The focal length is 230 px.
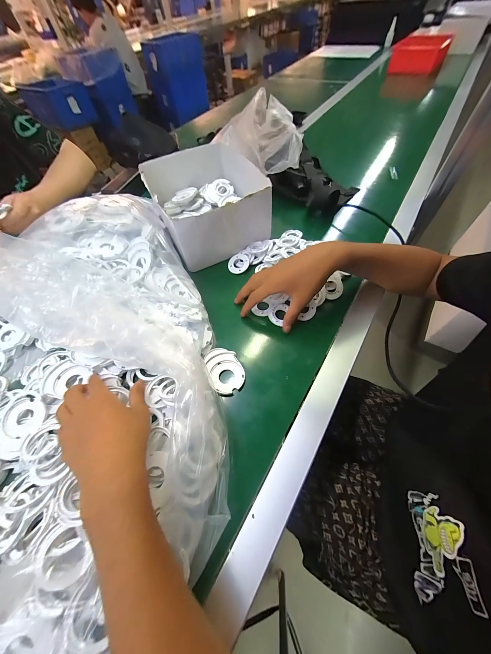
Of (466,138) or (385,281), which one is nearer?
(385,281)

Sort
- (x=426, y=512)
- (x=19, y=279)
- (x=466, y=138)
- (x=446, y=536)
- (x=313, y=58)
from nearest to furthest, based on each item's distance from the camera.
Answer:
(x=446, y=536) < (x=426, y=512) < (x=19, y=279) < (x=466, y=138) < (x=313, y=58)

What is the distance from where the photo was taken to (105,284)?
14.19 inches

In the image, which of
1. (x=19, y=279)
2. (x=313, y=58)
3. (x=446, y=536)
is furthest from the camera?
(x=313, y=58)

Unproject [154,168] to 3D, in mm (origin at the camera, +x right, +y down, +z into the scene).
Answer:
(-203, -355, 503)

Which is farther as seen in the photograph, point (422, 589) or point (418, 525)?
point (418, 525)

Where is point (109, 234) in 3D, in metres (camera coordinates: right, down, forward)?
(-0.256, -0.174, 0.424)

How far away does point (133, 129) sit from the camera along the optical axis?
2.123 feet

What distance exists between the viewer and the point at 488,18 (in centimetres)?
97.6

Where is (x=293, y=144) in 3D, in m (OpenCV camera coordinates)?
(0.104, -0.396, 0.491)

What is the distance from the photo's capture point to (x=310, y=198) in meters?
0.515

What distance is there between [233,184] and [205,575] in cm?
67.8

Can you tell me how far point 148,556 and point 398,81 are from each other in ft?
5.833

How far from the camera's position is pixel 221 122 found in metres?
0.954

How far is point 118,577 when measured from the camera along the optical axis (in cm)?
18.4

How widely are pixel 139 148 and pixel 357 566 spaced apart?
1.076 m

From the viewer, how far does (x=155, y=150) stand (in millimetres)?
688

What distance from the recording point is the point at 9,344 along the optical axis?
14.64 inches

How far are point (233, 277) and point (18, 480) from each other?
0.414 meters

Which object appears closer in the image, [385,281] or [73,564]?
[73,564]

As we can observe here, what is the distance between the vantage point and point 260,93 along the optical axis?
47.4 cm

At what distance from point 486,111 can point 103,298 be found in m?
0.724

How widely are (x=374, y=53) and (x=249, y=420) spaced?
6.702 feet
